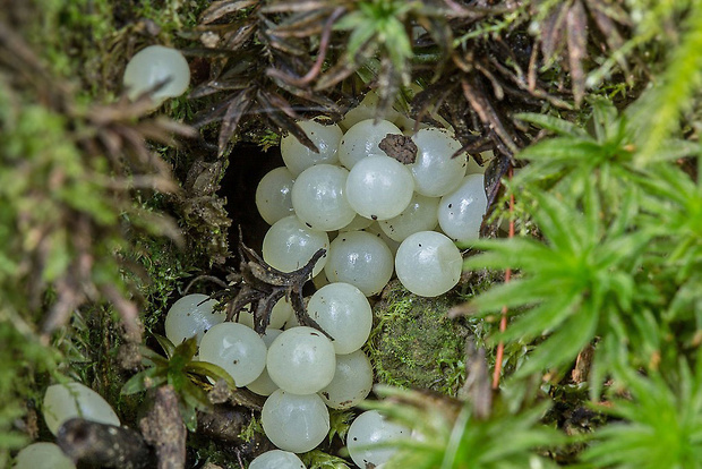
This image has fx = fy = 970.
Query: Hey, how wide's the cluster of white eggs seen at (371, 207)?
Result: Approximately 0.7 inches.
